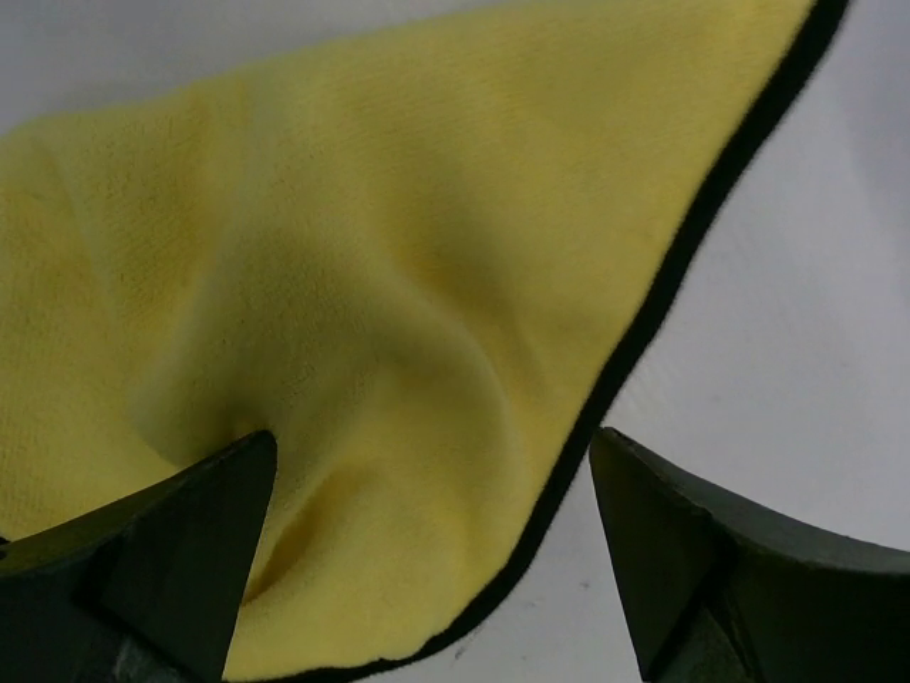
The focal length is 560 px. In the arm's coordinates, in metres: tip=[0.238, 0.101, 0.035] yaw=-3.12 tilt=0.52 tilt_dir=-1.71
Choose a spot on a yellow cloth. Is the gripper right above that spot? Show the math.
Yellow cloth: pixel (380, 248)
Going straight down, the gripper lands at: (430, 412)
Offset right in the picture ≈ -0.013 m
Offset up in the picture ≈ 0.048 m
Picture right, in the arm's axes = (cos(yaw), sin(yaw)) = (cos(-3.12), sin(-3.12)) = (-1.000, -0.022)
Picture up, in the arm's axes = (-sin(yaw), cos(yaw)) = (0.022, -1.000)
Move = offset right × picture right + offset up × picture up = -0.013 × (-1.000, -0.022) + 0.048 × (0.022, -1.000) = (0.014, -0.048) m
Target = tip + move = (0.238, 0.101) + (0.014, -0.048) = (0.252, 0.053) m
Length of the move = √(0.014² + (-0.048)²) = 0.050 m
Lined up (within 0.02 m)? 0.050 ≥ 0.02, so no
